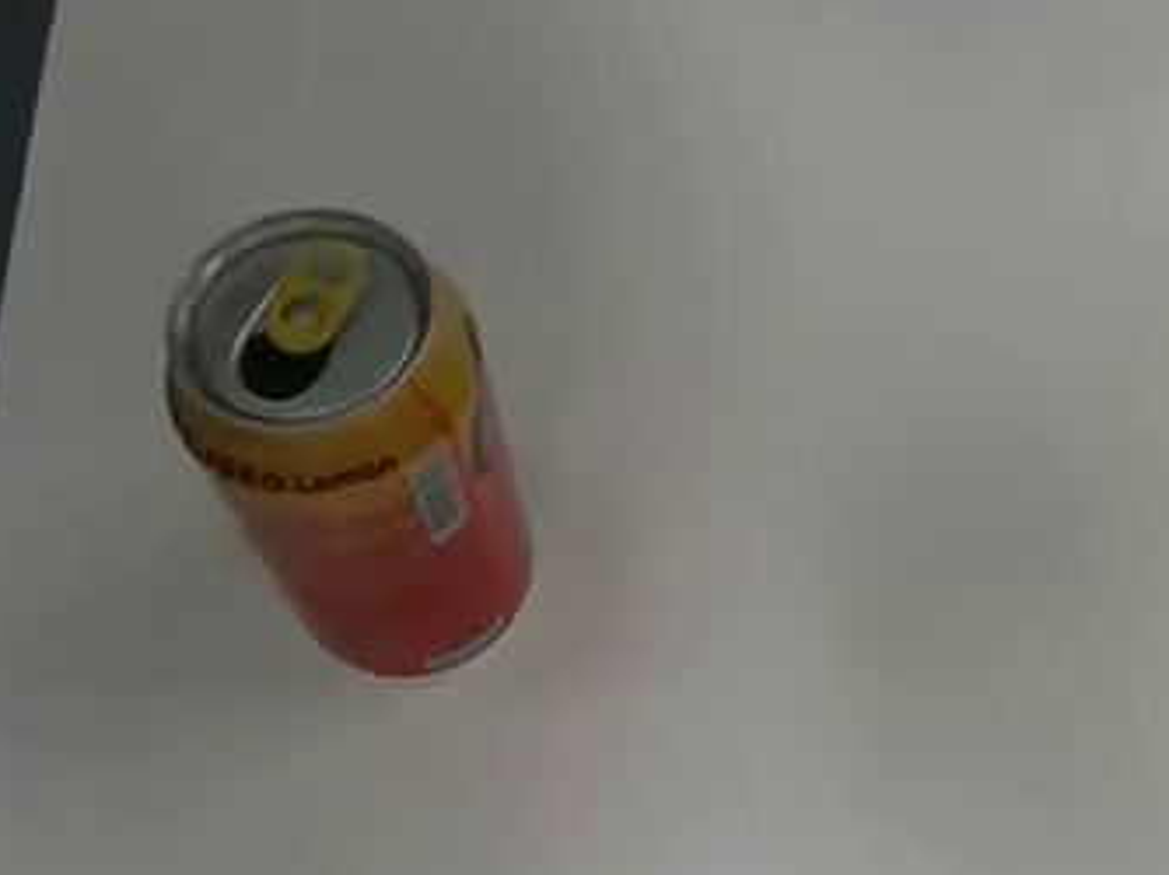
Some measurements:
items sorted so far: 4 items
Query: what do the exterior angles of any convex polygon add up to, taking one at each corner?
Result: they always add up to 360 degrees.
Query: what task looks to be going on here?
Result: it's hard to say for sure, but it may be about handling the drink can on the table.
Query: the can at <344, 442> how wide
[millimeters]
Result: 62 millimetres.
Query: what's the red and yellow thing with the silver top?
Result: an opened drink can
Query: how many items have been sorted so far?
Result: 4 items
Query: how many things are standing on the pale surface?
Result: just one
